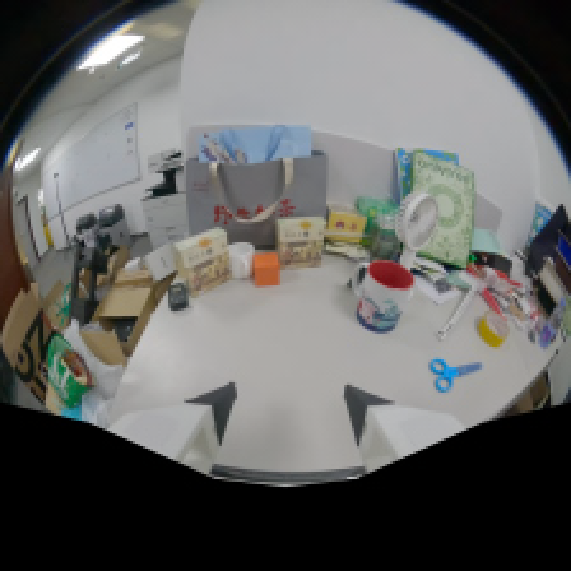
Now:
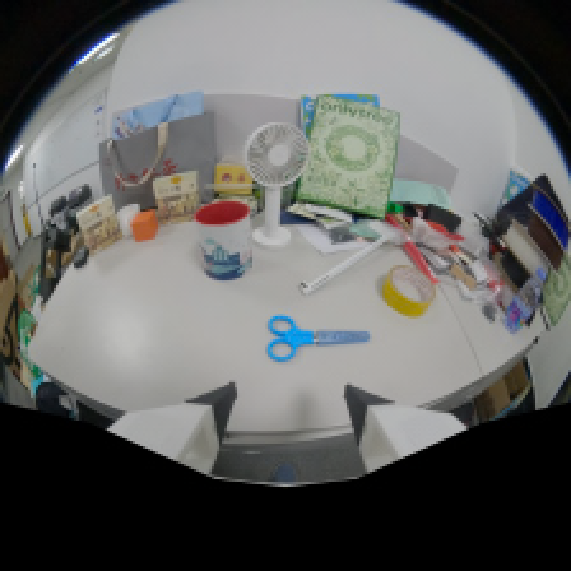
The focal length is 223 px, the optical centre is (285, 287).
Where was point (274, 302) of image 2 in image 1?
[424, 348]
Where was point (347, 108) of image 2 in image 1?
[438, 167]
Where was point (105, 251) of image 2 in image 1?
[212, 292]
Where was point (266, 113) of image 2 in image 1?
[367, 161]
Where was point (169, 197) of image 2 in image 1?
[295, 242]
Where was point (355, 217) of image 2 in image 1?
[446, 268]
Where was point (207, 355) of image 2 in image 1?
[398, 399]
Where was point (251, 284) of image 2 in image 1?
[403, 334]
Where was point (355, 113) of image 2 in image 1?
[444, 172]
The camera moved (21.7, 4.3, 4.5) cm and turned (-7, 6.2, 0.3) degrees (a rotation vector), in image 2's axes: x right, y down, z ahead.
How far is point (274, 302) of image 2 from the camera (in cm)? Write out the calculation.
Match in image 1: (424, 348)
Lens distortion: too large to triangulate
Depth by eye ≈ 30.5 cm
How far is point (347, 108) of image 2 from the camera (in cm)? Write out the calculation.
Match in image 1: (438, 167)
Lens distortion: too large to triangulate
Depth by eye ≈ 37.8 cm
